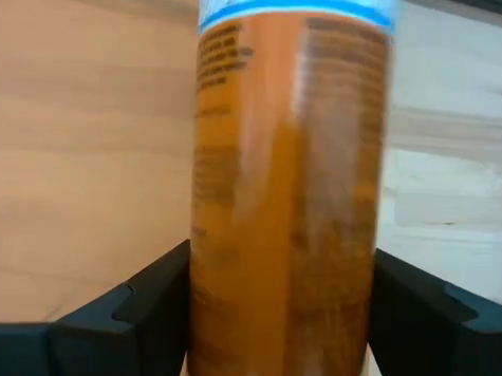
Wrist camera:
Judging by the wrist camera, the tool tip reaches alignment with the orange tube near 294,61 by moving up.
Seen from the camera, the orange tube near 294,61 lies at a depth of 6.0cm.
